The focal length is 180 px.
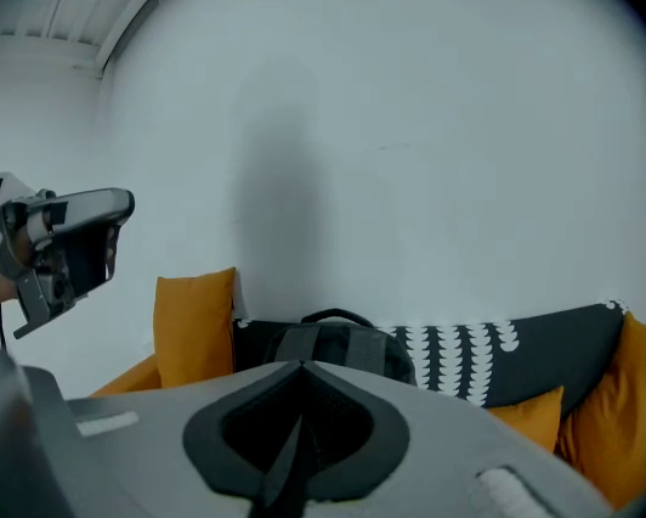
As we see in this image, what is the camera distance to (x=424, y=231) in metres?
0.341

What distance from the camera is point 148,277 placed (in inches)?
27.15

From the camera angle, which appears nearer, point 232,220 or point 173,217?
point 232,220

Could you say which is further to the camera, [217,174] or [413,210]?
[217,174]

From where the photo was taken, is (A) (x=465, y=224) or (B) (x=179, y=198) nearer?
(A) (x=465, y=224)

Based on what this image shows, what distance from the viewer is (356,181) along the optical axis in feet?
1.186

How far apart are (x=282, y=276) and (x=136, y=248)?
0.891 m

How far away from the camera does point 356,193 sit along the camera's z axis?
14.43 inches

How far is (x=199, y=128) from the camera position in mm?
444

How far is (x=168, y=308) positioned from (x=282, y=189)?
520mm

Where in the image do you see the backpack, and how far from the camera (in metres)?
(339,343), 0.329 metres

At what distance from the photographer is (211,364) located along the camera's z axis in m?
0.388

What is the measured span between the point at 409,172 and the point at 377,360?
342 mm

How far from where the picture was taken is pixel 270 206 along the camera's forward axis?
431 mm

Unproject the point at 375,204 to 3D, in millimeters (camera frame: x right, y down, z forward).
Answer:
(106, -108, 360)

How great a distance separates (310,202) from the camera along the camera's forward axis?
40.0cm

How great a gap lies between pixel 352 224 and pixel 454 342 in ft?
1.103

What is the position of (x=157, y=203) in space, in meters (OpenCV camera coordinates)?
(-0.666, -0.244, 0.571)
